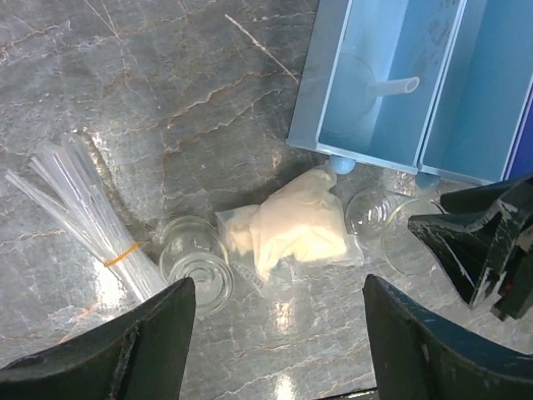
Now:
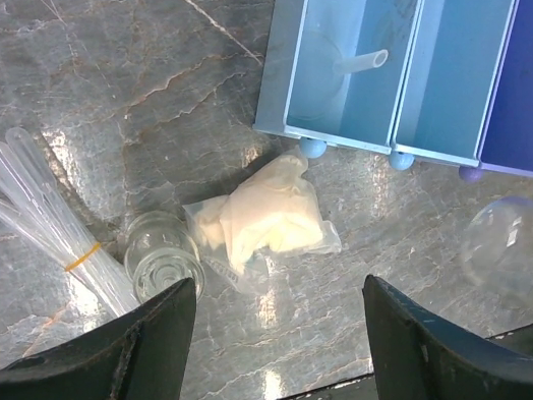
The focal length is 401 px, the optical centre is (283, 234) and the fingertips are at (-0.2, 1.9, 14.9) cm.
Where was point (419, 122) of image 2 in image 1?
[447, 144]
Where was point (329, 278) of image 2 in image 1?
[349, 289]
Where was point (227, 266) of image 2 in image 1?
[253, 272]
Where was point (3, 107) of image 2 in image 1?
[60, 113]
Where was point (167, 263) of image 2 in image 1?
[199, 266]
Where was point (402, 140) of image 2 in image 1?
[429, 162]
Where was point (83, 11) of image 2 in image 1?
[138, 29]
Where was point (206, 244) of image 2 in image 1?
[235, 250]
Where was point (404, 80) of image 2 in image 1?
[434, 105]
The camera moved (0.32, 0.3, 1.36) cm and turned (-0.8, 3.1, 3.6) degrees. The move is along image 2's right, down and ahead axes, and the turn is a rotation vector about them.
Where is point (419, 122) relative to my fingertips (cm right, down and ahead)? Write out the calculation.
Match in image 1: (447, 144)
Lens distortion: small
Corrected for the turn = (447, 144) rotated by (0.8, -3.1, -3.6) degrees = (417, 131)
Parallax in y = 131 - 122 = 9 px, too small to triangulate
Depth by eye ≈ 34.0 cm
Right of the camera = (x - centre x) * depth / focal length = (419 - 283) * 34.0 / 401 = 11.5 cm
Down from the camera = (y - centre y) * depth / focal length = (122 - 234) * 34.0 / 401 = -9.5 cm
From the fingertips = (right, down, depth) - fingertips = (11.5, -9.5, 34.0) - (-0.2, 1.9, 14.9) = (11.7, -11.4, 19.1) cm
Between the fingers? no
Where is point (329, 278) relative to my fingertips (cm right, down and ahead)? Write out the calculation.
Match in image 1: (349, 289)
Lens distortion: small
Corrected for the turn = (349, 289) rotated by (0.8, -3.1, -3.6) degrees = (330, 279)
Parallax in x = 330 - 329 = 1 px, too small to triangulate
Depth by eye ≈ 35.7 cm
Right of the camera = (x - centre x) * depth / focal length = (329 - 283) * 35.7 / 401 = 4.1 cm
Down from the camera = (y - centre y) * depth / focal length = (278 - 234) * 35.7 / 401 = 3.9 cm
From the fingertips = (right, down, depth) - fingertips = (4.1, 3.9, 35.7) - (-0.2, 1.9, 14.9) = (4.3, 2.0, 20.8) cm
Between the fingers? no
